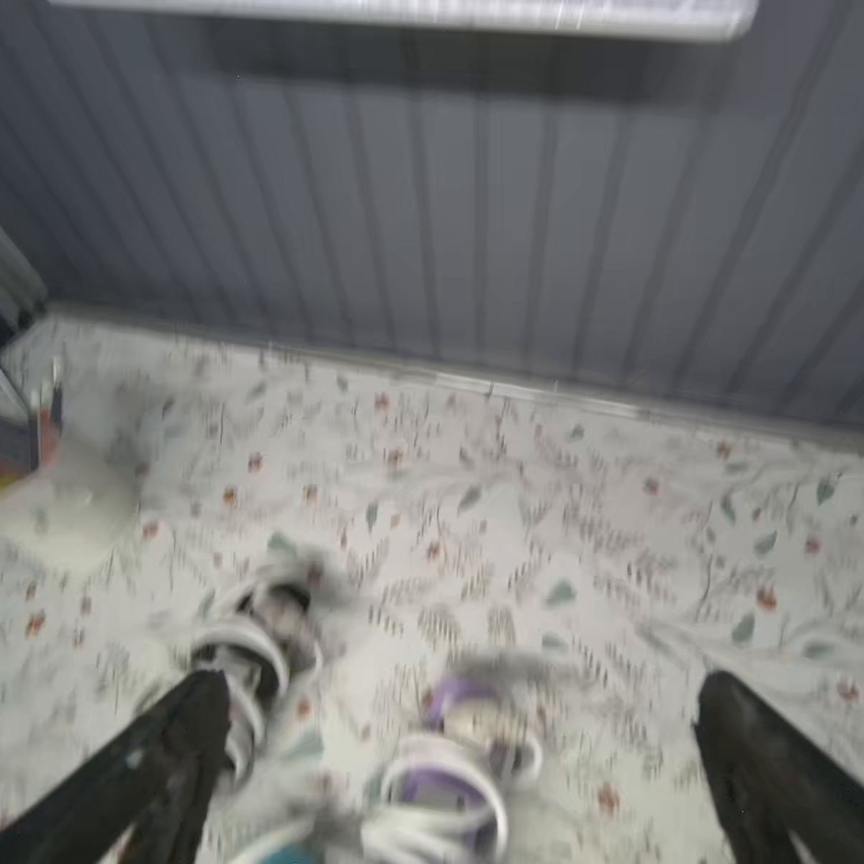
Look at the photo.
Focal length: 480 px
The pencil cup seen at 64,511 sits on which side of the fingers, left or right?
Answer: The answer is left.
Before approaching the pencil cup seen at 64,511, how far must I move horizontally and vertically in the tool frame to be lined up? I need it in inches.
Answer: It's 12.9 in to the left and 5.7 in down in the gripper's frame.
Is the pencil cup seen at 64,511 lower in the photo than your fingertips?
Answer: No.
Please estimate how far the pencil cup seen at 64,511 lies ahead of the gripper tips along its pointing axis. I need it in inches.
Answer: Around 10.0 in to go.
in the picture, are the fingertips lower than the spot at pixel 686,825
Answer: No.
